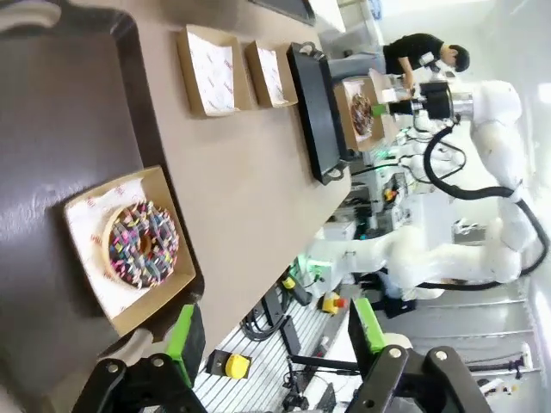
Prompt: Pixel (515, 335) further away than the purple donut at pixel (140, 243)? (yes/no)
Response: yes

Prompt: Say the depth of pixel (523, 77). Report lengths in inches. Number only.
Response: 102.1

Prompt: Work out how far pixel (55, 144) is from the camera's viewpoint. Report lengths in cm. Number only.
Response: 25.4

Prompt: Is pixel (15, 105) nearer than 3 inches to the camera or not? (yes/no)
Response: no

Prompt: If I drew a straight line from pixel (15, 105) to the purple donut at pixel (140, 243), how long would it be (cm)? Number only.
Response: 19.9

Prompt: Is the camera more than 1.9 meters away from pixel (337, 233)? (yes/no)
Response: yes

